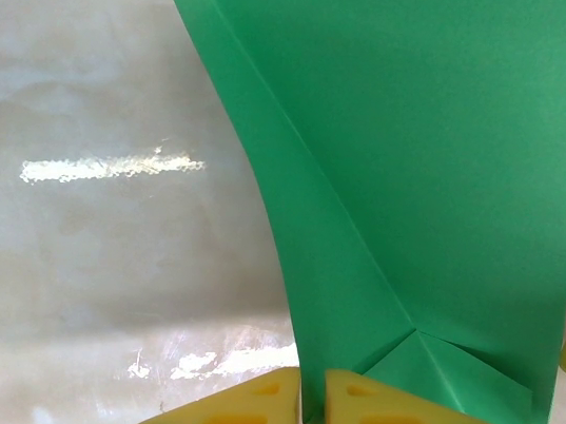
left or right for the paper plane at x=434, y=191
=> right
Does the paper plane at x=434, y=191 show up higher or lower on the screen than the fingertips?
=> higher
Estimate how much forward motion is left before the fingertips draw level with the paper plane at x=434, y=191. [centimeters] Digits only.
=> 3.5
